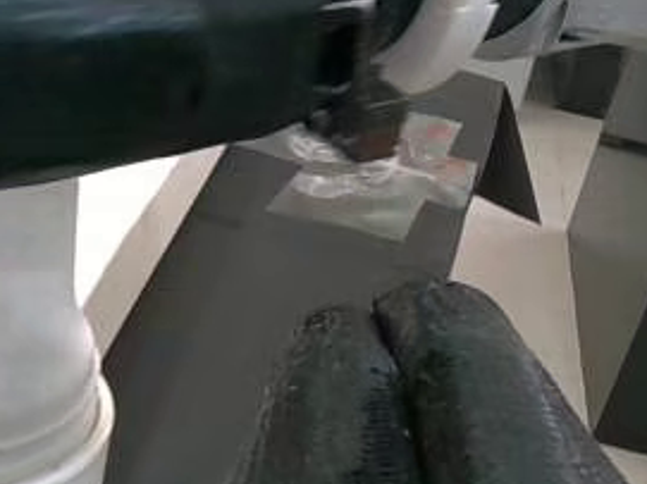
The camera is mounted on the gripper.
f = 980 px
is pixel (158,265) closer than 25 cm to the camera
no
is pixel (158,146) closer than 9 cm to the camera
no
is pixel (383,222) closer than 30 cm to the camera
no
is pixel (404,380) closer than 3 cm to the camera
no
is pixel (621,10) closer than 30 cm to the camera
yes
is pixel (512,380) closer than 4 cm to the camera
no
